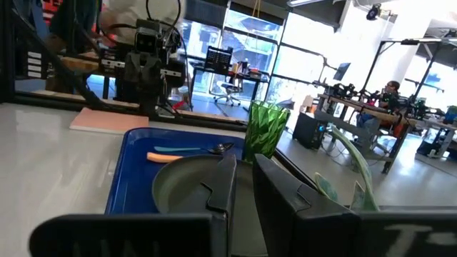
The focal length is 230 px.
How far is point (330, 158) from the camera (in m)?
3.476
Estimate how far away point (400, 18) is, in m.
4.053
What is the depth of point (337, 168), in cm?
311.3
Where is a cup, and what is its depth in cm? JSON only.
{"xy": [264, 133], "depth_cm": 50.6}
